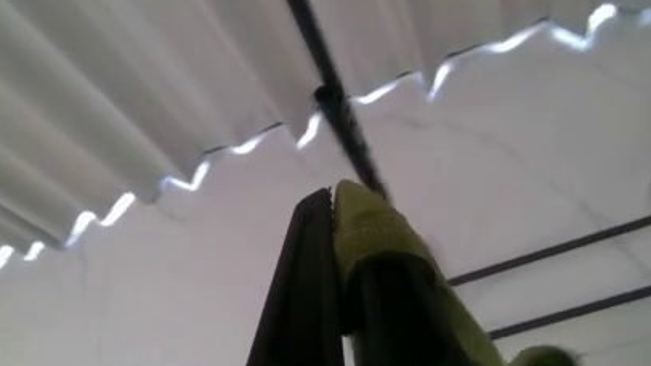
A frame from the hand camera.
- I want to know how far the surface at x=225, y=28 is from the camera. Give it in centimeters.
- 128.7 centimeters.
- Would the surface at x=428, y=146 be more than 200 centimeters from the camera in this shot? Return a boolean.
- False
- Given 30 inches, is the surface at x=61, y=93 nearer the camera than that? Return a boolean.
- False
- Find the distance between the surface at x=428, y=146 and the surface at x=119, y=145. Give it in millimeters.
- 900 millimeters.
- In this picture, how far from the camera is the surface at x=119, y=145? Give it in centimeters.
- 152.2 centimeters.
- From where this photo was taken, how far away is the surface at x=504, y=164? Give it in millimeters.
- 1338 millimeters.
